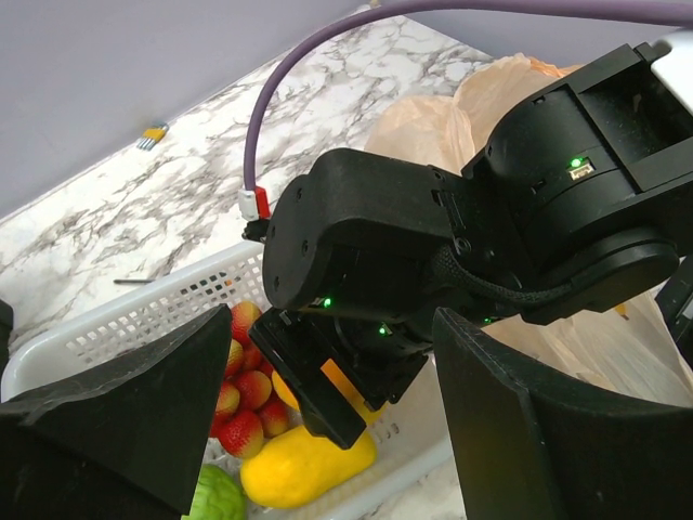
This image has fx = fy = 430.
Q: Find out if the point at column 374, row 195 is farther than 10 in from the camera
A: No.
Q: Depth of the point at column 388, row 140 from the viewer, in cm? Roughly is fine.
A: The camera is 41 cm from the point at column 388, row 140.
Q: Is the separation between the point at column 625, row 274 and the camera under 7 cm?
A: No.
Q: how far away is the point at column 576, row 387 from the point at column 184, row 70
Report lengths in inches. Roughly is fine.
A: About 30 in.
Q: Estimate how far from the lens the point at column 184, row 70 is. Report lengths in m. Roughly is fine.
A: 0.68 m.
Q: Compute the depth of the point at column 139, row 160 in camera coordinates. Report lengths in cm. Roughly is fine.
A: 66 cm from the camera.
